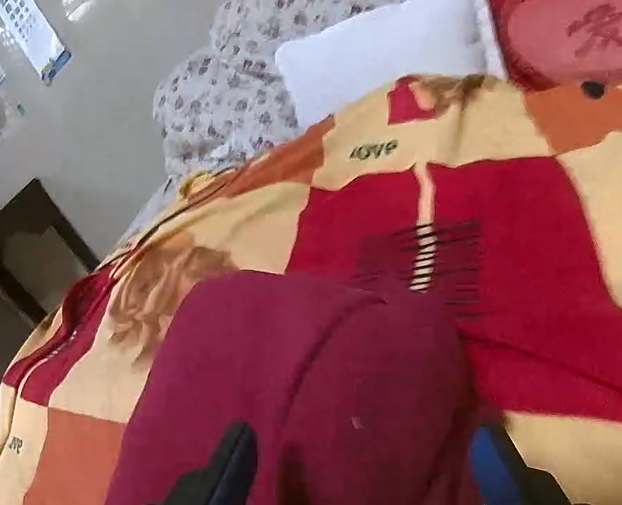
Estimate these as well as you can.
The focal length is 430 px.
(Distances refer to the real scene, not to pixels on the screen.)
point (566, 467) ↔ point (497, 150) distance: 311 mm.
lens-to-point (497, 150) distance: 377 mm.
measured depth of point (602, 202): 262 mm.
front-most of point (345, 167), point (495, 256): Point (495, 256).
